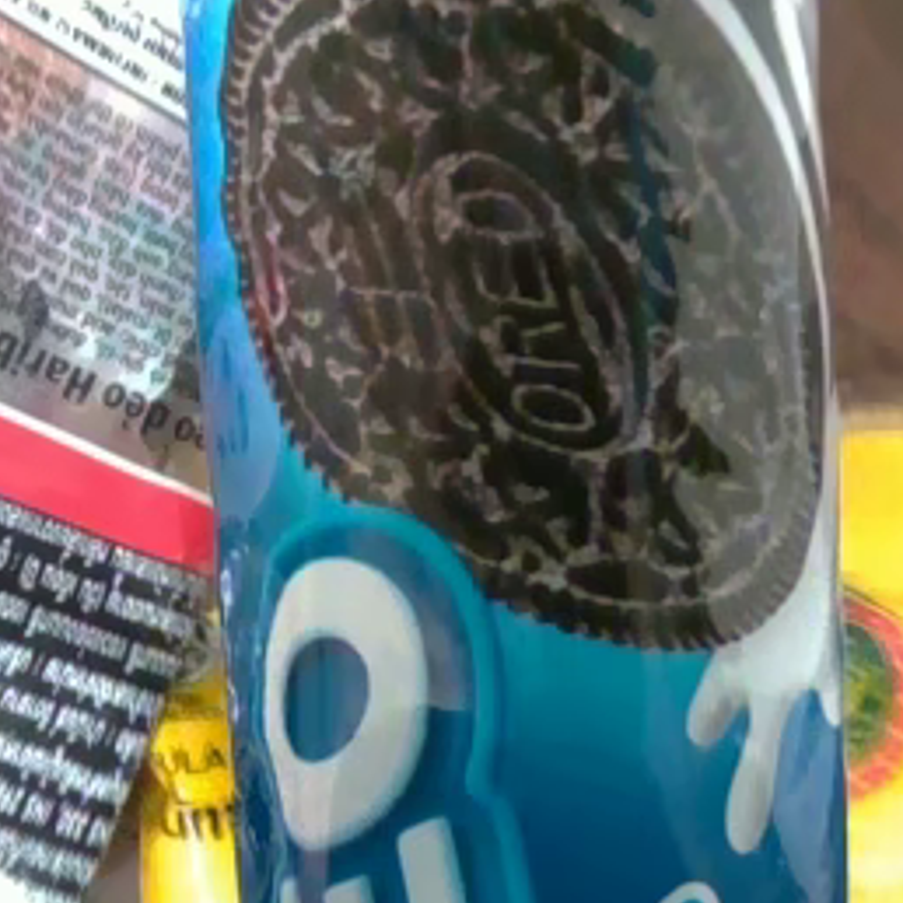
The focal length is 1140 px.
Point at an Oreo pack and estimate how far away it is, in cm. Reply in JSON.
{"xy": [509, 169], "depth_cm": 6.7}
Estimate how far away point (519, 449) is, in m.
0.067
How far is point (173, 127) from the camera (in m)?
0.108
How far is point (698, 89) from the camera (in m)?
0.069
